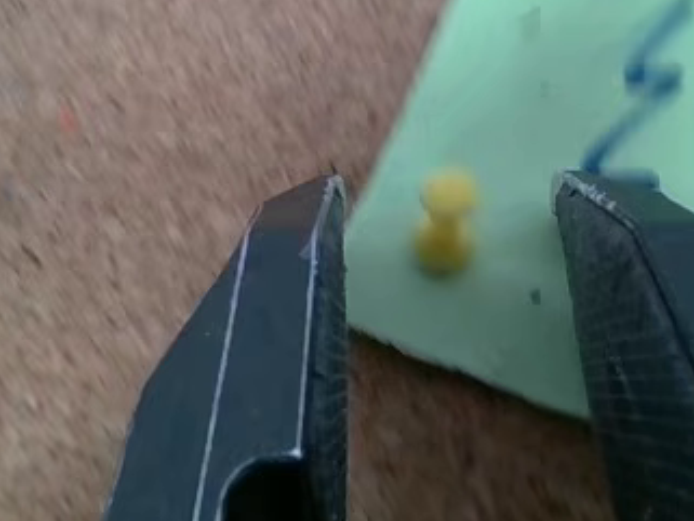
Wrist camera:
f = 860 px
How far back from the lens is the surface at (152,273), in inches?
4.5 in
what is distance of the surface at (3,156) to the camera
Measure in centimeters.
12.4 cm
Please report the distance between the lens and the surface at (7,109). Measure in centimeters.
12.8 cm
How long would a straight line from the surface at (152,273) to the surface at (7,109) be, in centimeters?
3.8 cm
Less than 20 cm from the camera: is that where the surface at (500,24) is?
yes
